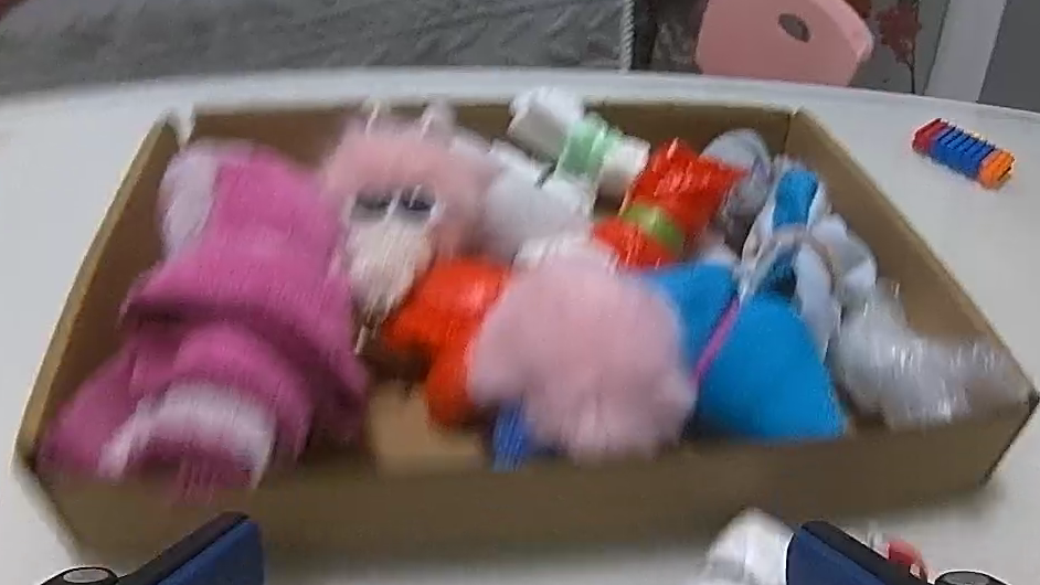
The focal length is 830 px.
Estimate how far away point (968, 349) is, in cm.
26.7
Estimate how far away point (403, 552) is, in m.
0.243
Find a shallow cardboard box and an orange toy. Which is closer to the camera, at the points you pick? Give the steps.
Shallow cardboard box: pixel (420, 492), depth ≈ 22.1 cm
Orange toy: pixel (677, 193), depth ≈ 31.8 cm
Depths: 22.1 < 31.8
Closer: shallow cardboard box
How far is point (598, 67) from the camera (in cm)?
113.4
